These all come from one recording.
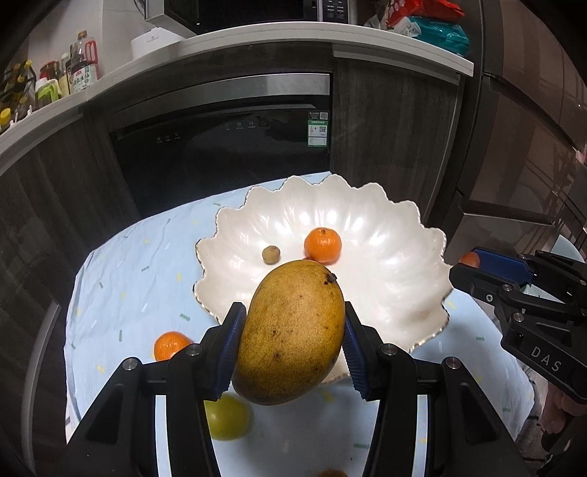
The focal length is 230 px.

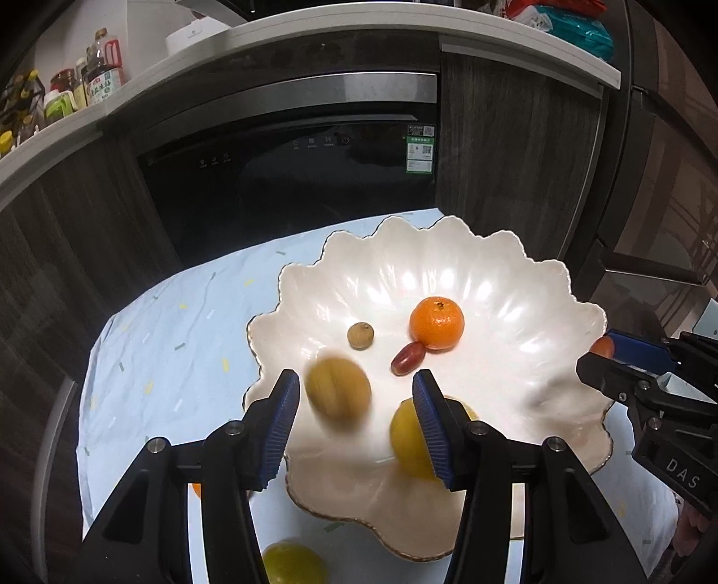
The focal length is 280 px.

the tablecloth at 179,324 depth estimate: 27.8 centimeters
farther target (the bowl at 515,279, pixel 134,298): pixel 134,298
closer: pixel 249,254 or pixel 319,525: pixel 319,525
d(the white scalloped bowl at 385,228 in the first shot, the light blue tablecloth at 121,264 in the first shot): 41.8 centimeters
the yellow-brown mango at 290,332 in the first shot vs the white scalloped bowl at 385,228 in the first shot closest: the yellow-brown mango
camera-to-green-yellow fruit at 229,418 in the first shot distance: 13.6 centimeters
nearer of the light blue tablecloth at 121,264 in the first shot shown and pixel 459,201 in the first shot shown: the light blue tablecloth at 121,264 in the first shot shown
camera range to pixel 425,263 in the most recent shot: 27.7 centimeters
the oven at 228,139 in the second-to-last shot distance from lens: 46.6 centimeters
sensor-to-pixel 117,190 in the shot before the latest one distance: 52.5 centimeters
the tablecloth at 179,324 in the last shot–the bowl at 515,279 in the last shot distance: 37.2 centimeters
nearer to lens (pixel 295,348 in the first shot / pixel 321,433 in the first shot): pixel 295,348 in the first shot
